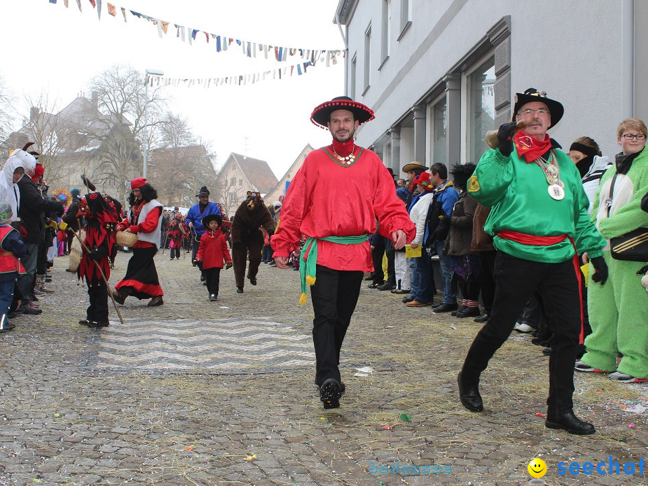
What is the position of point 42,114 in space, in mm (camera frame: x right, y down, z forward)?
(-13739, -6283, 32479)

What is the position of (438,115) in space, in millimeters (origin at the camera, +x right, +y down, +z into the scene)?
(2382, -2663, 13890)

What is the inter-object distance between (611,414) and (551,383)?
2.10 feet

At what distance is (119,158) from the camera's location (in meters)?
55.5

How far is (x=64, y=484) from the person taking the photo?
9.96 ft

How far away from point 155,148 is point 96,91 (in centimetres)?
632

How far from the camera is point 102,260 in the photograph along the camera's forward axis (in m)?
7.83

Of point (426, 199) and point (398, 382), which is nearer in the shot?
point (398, 382)

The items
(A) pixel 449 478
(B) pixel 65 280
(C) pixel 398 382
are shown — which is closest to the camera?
(A) pixel 449 478

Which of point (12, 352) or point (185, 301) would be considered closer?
point (12, 352)

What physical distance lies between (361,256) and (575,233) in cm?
135

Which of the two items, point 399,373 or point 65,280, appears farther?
point 65,280

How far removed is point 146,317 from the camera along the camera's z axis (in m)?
8.85

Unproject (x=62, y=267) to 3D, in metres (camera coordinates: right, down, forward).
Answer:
(-7.20, 0.68, 18.30)

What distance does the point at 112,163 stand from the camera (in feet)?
186

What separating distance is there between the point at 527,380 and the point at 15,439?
3.61 meters

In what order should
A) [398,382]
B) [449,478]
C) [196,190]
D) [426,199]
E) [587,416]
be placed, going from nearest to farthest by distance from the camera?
[449,478], [587,416], [398,382], [426,199], [196,190]

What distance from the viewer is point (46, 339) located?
689cm

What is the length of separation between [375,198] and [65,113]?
56041 millimetres

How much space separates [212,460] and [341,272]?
1.59 metres

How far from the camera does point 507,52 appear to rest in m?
9.33

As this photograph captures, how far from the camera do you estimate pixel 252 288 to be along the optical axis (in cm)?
1347

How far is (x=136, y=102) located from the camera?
52.9 meters
